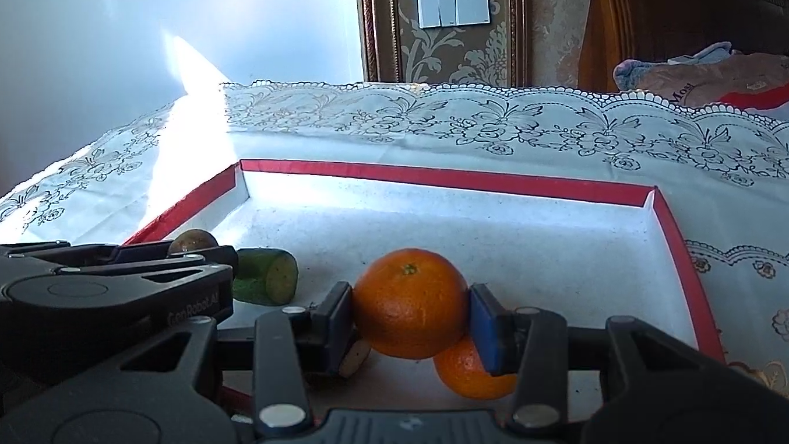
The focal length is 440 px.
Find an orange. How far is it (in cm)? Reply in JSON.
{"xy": [411, 296], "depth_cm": 12.7}
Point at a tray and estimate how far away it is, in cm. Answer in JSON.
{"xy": [589, 251], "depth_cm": 24.9}
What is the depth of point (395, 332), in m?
0.12
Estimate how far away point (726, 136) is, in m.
0.41
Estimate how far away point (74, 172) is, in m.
0.43
